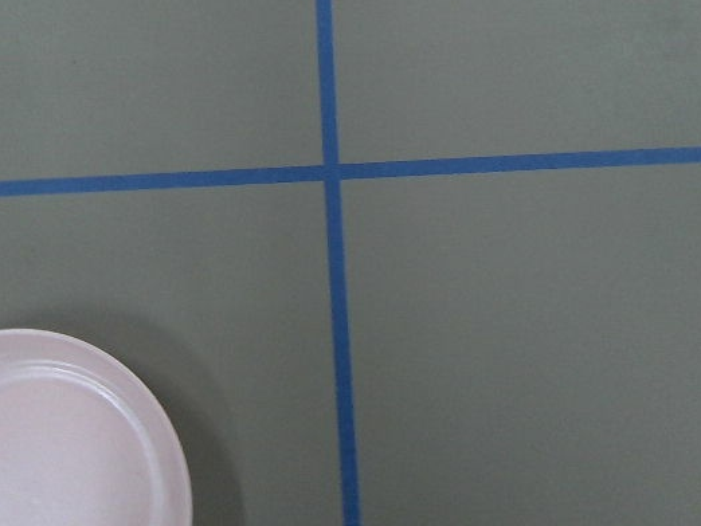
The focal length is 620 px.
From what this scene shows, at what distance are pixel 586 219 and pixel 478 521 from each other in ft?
0.63

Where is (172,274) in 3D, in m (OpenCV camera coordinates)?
(-0.112, 0.007, 0.393)

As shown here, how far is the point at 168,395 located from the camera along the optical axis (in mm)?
381

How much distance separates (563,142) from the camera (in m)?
0.39

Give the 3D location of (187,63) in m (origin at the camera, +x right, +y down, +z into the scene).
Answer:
(-0.108, -0.132, 0.411)

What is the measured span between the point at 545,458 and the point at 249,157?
0.26m

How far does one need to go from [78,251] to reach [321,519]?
8.89 inches

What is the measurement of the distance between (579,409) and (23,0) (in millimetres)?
451

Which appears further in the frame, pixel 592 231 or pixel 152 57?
pixel 152 57

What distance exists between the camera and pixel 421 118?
1.309ft

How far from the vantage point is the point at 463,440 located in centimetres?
37.2

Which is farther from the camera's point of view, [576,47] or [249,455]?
[576,47]

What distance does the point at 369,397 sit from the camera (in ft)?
1.24

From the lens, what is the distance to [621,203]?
0.39 m

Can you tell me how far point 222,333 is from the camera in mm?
385

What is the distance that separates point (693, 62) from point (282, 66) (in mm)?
262

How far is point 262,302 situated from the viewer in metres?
0.39

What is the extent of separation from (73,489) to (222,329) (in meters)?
0.13

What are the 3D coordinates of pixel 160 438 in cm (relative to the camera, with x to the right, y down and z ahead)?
(-11.4, 10.5, 37.3)

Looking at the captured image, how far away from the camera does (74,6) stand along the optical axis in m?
0.42
